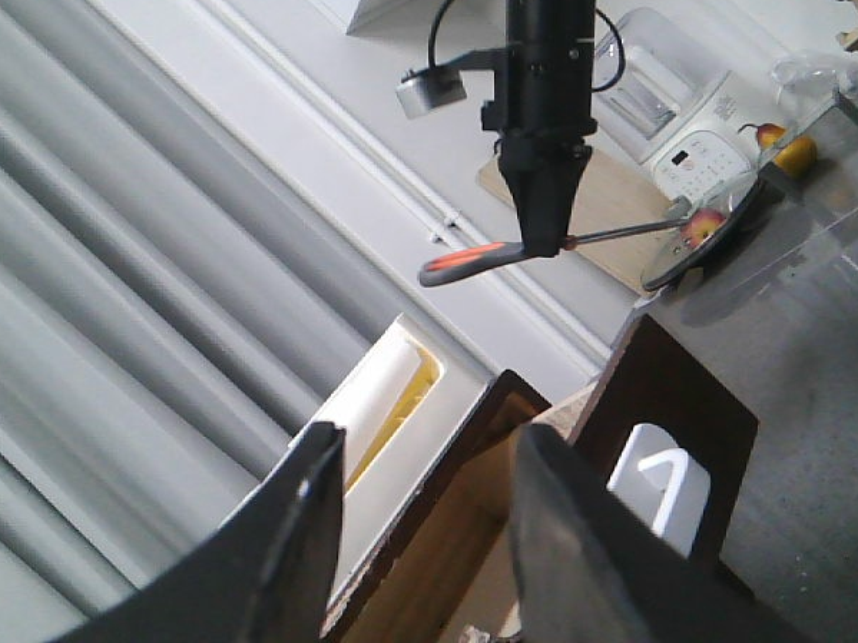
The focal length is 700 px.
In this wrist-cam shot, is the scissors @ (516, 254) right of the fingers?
yes

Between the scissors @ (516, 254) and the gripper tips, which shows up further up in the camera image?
the scissors @ (516, 254)

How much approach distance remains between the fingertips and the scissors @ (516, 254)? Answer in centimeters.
35.5 centimeters

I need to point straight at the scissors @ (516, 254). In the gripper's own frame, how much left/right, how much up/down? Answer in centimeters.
right: 6.5 centimeters, down: 8.5 centimeters

